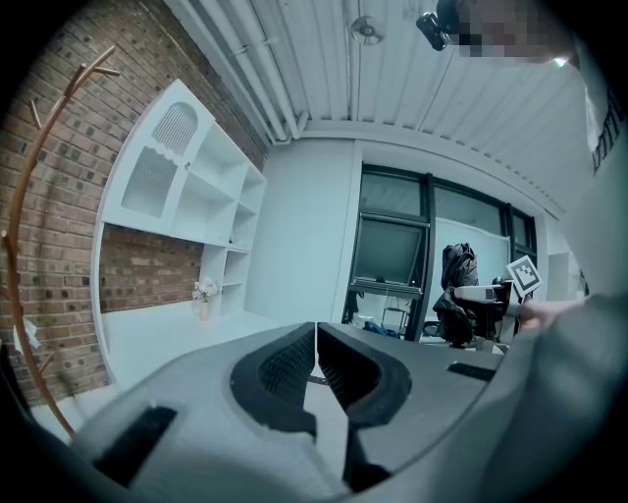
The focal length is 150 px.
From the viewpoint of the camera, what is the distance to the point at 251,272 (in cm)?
141.9

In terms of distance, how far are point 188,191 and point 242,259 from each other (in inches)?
24.84

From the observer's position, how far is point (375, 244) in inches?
66.48

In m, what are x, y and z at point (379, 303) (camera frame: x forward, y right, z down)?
(2.118, 0.997, 0.779)

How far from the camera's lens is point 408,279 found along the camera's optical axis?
163.7 centimetres

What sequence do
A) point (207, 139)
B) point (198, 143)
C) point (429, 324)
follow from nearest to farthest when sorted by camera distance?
point (198, 143)
point (207, 139)
point (429, 324)

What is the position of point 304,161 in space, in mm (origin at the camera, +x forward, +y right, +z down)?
(1477, -112, -1007)

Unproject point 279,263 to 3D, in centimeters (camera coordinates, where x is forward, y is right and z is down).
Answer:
(138.4, -34.1, 10.5)

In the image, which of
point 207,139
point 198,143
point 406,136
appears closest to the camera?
point 198,143

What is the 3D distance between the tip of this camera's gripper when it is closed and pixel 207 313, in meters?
1.019

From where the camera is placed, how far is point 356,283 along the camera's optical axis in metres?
1.548

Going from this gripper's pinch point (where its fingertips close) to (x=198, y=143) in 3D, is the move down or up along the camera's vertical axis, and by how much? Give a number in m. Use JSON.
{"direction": "up", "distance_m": 0.562}

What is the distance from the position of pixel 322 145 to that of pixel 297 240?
3.736 feet

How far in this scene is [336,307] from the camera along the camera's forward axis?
127.3cm

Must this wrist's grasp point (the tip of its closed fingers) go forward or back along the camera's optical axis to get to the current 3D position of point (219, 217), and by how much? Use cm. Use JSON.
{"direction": "forward", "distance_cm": 76.4}

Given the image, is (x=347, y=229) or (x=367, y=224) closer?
(x=347, y=229)

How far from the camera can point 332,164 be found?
1.429 meters

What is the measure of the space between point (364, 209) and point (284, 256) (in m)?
1.027

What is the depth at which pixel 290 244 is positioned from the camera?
138.7cm

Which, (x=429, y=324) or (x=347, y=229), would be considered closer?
(x=347, y=229)

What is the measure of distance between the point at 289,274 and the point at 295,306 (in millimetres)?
300

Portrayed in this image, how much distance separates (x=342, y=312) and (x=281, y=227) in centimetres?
100.1

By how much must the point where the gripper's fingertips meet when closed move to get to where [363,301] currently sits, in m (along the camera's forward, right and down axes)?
(2.015, 0.731, 0.682)

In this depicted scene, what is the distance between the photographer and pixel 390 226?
65.40 inches

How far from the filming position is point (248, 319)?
97.0 cm

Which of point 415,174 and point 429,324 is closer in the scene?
point 415,174

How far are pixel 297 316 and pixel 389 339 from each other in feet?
4.477
